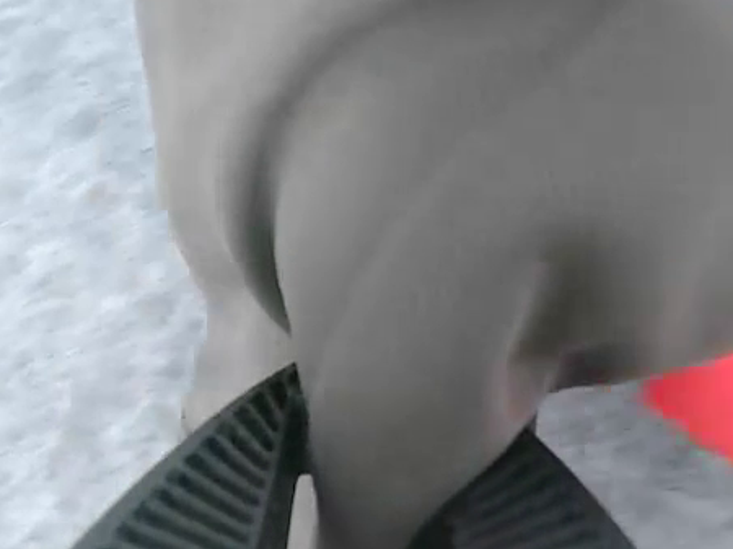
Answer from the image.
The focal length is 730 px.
What's the distance from my viewpoint to point <191, 476>? A rough figure will do.
Answer:
10 centimetres.
Of point <230, 452> and point <649, 535>, which has the smaller depth?
Answer:
Point <230, 452>.
depth of point <61, 505>
A rough figure will do.
Answer:
27 centimetres.
Camera-to-point <105, 139> range? A rough figure will do.
Answer:
27 centimetres.
Give an estimate of the distance between point <127, 473> and point <649, 535>. A rough figure will do.
Answer:
18 centimetres.
Estimate depth: point <175, 248>. A rough figure will do.
Answer:
27 centimetres.
